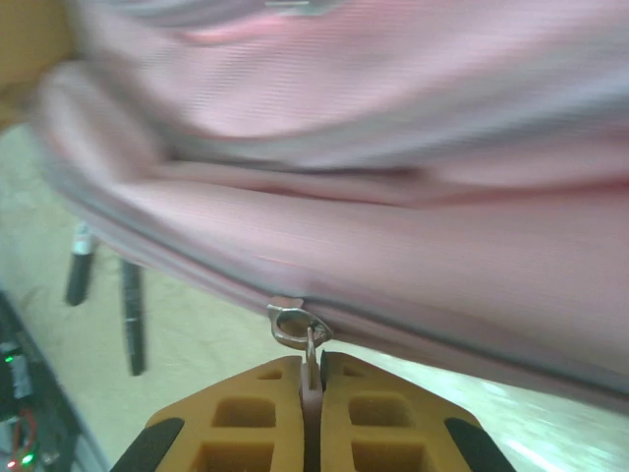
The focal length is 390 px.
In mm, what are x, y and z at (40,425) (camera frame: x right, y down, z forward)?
(-230, 162, 326)

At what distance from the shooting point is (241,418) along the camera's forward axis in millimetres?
73

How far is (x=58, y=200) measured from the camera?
0.975 ft

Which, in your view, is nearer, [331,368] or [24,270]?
[331,368]

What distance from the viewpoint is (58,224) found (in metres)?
0.300

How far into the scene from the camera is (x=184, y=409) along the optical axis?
66 mm

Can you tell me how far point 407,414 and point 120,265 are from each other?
0.741 feet

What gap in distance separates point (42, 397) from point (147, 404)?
15.7 cm

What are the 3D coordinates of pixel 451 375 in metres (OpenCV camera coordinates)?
(0.044, 0.045, 0.121)

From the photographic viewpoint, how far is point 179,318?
0.210 m

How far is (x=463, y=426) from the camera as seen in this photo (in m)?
0.061

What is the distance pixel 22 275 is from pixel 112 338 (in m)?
0.171

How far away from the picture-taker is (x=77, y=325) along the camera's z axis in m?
0.290

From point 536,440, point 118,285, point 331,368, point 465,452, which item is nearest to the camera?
point 465,452

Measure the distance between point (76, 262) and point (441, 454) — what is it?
0.918 ft

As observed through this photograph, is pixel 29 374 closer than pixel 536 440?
No

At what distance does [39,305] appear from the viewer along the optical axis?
33.6cm
